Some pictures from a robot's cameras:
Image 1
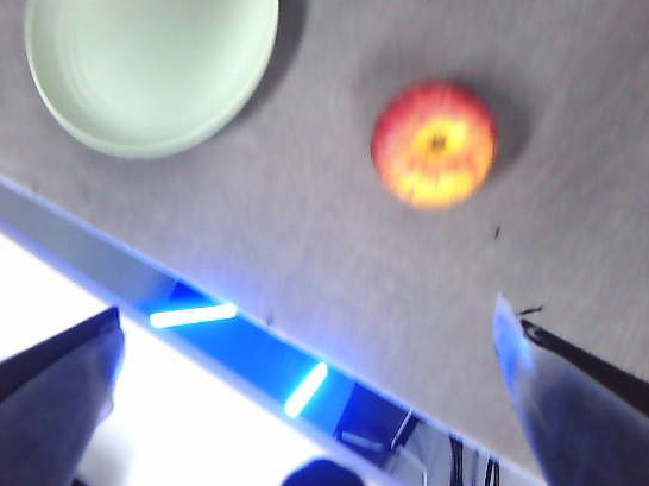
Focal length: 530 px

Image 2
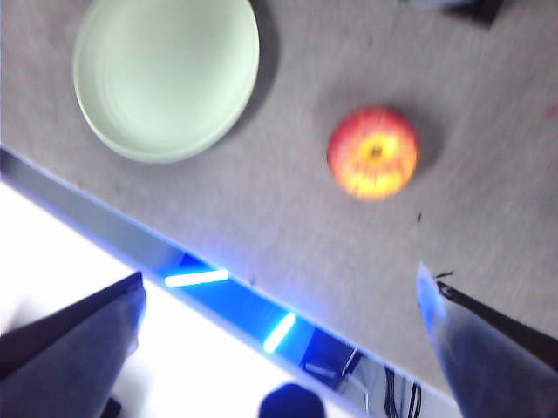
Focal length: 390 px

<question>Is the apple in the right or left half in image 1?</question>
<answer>Right</answer>
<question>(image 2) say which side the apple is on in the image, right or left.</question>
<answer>Right</answer>
